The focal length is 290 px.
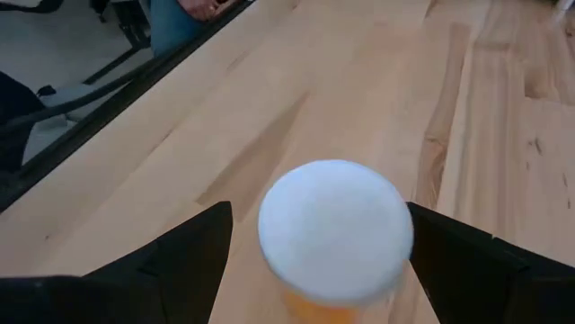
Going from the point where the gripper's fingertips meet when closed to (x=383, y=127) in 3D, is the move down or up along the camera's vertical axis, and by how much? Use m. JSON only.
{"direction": "up", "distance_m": 0.043}

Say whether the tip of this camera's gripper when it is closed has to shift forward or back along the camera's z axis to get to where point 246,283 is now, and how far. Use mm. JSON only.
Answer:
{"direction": "forward", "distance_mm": 30}

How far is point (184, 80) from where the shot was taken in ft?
0.798

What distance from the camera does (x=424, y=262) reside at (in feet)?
0.296

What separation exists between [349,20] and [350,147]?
17.3 cm

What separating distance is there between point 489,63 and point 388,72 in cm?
8.5

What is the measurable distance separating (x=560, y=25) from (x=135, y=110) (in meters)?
0.383

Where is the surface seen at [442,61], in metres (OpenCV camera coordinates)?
(0.126, -0.086, 0.244)

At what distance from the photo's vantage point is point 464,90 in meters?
0.220

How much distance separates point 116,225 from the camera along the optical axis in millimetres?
162

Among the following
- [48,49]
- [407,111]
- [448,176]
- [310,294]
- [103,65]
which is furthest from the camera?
[48,49]

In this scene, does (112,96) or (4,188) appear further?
(112,96)

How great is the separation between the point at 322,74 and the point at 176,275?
0.679 ft

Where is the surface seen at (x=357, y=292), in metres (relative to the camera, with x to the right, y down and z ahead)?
(0.017, 0.034, 0.077)

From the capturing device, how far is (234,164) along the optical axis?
18.6cm

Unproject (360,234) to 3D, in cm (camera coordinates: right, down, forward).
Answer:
(2.0, 2.0, 8.4)

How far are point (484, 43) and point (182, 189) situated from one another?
280 mm

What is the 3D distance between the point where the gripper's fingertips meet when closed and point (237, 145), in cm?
10.3

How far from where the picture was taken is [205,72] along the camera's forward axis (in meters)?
0.249

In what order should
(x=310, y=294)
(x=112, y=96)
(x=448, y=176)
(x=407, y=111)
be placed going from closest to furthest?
(x=310, y=294) → (x=448, y=176) → (x=407, y=111) → (x=112, y=96)

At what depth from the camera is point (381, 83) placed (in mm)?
230

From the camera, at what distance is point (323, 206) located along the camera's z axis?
0.089 metres

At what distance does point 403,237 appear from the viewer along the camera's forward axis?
0.274 ft

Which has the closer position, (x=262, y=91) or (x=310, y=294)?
(x=310, y=294)

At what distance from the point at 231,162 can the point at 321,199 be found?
0.108 meters

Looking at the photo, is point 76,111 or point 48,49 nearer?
point 76,111

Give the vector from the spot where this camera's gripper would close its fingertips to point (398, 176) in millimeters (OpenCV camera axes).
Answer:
(53, -10, 65)
